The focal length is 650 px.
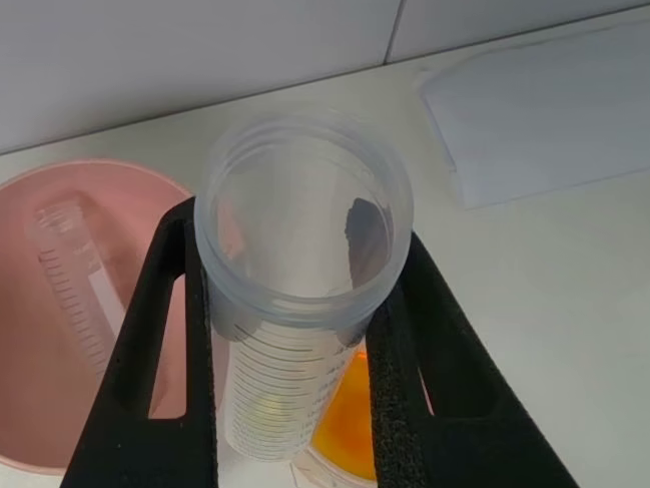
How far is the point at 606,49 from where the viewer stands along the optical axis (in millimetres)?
457

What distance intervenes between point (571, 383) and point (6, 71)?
34.7cm

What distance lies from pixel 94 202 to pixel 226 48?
120mm

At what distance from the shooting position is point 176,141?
1.320ft

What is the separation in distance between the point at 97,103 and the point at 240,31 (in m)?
0.096

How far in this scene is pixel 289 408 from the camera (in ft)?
0.442

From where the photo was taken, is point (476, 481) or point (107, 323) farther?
point (107, 323)

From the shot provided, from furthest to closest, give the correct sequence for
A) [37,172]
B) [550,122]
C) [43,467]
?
1. [550,122]
2. [37,172]
3. [43,467]

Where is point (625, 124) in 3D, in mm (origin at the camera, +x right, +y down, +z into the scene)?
(185, -75, 435)

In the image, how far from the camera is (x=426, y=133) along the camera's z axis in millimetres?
423

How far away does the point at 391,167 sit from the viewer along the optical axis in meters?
0.110

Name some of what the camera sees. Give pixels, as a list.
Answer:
- clear tube [293, 308]

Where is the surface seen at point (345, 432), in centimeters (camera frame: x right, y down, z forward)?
(0.9, 9.7, 34.0)

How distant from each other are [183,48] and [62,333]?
17.4cm

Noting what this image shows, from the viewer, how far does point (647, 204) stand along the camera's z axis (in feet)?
1.369

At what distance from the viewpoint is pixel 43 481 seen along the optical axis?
32.0 cm

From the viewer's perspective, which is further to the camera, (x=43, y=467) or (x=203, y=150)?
(x=203, y=150)

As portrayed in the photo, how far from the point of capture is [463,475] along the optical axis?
73 millimetres
